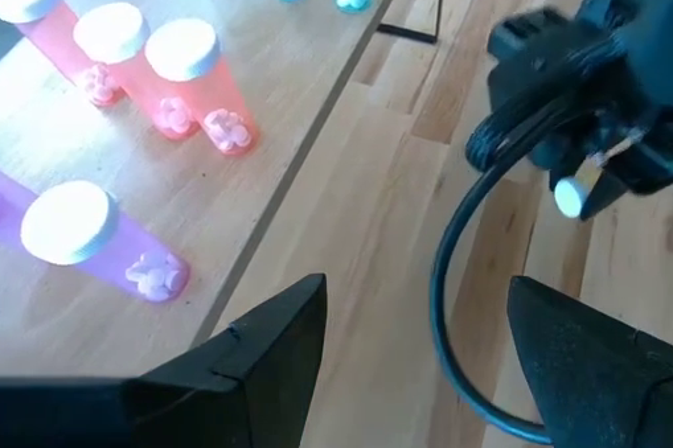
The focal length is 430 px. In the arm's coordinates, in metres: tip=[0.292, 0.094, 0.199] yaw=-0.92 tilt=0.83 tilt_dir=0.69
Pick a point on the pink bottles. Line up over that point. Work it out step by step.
Pink bottles: at (160, 72)
Where the gripper would land: (418, 388)
Offset right in the image ≈ -0.096 m
Offset up in the image ≈ 0.092 m
Image right, in the arm's axes = (cos(yaw), sin(yaw)) = (cos(-0.92), sin(-0.92)) = (0.606, -0.796)
Image up, in the arm's axes = (-sin(yaw), cos(yaw)) = (0.796, 0.606)
Move = offset right × image right + offset up × image up = -0.096 × (0.606, -0.796) + 0.092 × (0.796, 0.606) = (0.015, 0.132) m
Target = tip + move = (0.292, 0.094) + (0.015, 0.132) = (0.307, 0.226) m
Distance to move = √(0.015² + 0.132²) = 0.133 m
Already lined up (within 0.02 m)? 0.133 ≥ 0.02, so no
